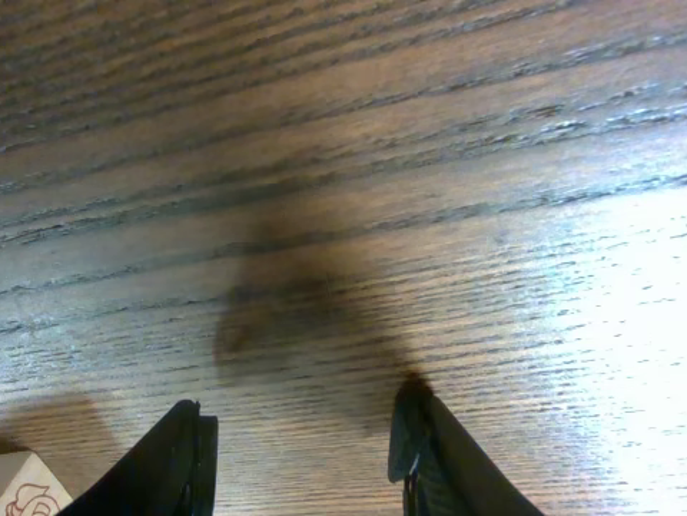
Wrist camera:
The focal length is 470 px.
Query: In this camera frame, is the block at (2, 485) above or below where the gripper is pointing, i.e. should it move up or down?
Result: down
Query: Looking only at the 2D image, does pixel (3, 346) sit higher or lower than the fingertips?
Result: higher
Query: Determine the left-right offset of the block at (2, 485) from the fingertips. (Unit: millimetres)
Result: left 68 millimetres
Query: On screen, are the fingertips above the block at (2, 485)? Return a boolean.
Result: true
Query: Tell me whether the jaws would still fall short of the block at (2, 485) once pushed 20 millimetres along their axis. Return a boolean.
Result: false
